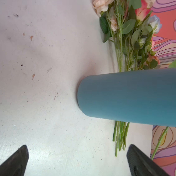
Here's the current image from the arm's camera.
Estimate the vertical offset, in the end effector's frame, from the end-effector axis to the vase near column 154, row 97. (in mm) Should be 19 mm up.
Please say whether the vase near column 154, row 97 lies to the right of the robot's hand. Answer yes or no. Yes
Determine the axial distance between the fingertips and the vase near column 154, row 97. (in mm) Something like 59 mm.
